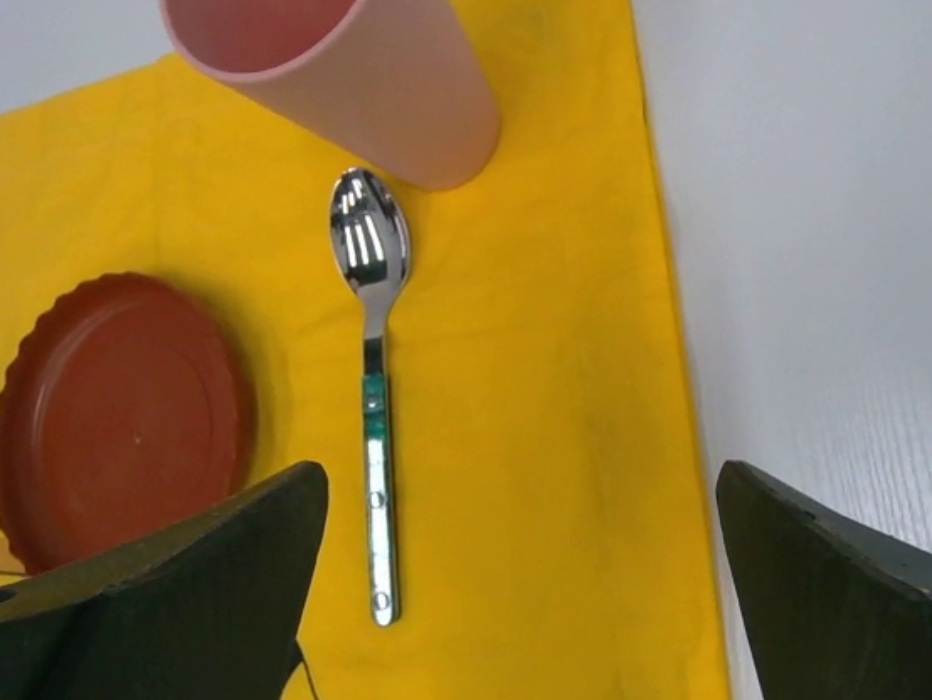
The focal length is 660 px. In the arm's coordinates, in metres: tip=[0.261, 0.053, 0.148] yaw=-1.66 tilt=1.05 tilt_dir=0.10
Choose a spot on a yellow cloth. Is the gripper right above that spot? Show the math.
Yellow cloth: at (557, 635)
Where the gripper would land: (625, 482)
Gap right in the picture ≈ -0.030 m
Gap up in the picture ≈ -0.064 m
Picture right, in the arm's axes = (cos(yaw), sin(yaw)) = (cos(-1.66), sin(-1.66)) = (-0.089, -0.996)
Picture up, in the arm's axes = (-sin(yaw), cos(yaw)) = (0.996, -0.089)
Move = gap right × picture right + gap up × picture up = -0.030 × (-0.089, -0.996) + (-0.064) × (0.996, -0.089) = (-0.061, 0.036) m
New position = tip + move = (0.261, 0.053) + (-0.061, 0.036) = (0.200, 0.089) m
Length of the move = √((-0.061)² + 0.036²) = 0.071 m
Lined up (within 0.02 m)? 0.071 ≥ 0.02, so no
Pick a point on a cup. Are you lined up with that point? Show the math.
Cup: at (365, 61)
Where the gripper would land: (625, 482)
Gap right in the picture ≈ -0.062 m
Gap up in the picture ≈ 0.132 m
Picture right, in the arm's axes = (cos(yaw), sin(yaw)) = (cos(-1.66), sin(-1.66)) = (-0.089, -0.996)
Picture up, in the arm's axes = (-sin(yaw), cos(yaw)) = (0.996, -0.089)
Move = gap right × picture right + gap up × picture up = -0.062 × (-0.089, -0.996) + 0.132 × (0.996, -0.089) = (0.137, 0.050) m
New position = tip + move = (0.261, 0.053) + (0.137, 0.050) = (0.398, 0.103) m
Length of the move = √(0.137² + 0.050²) = 0.146 m
Lined up (within 0.02 m)? 0.146 ≥ 0.02, so no
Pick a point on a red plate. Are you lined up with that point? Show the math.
Red plate: at (127, 397)
Where the gripper would land: (625, 482)
Gap right in the picture ≈ -0.275 m
Gap up in the picture ≈ 0.045 m
Picture right, in the arm's axes = (cos(yaw), sin(yaw)) = (cos(-1.66), sin(-1.66)) = (-0.089, -0.996)
Picture up, in the arm's axes = (-sin(yaw), cos(yaw)) = (0.996, -0.089)
Move = gap right × picture right + gap up × picture up = -0.275 × (-0.089, -0.996) + 0.045 × (0.996, -0.089) = (0.069, 0.270) m
New position = tip + move = (0.261, 0.053) + (0.069, 0.270) = (0.330, 0.323) m
Length of the move = √(0.069² + 0.270²) = 0.279 m
Lined up (within 0.02 m)? 0.279 ≥ 0.02, so no
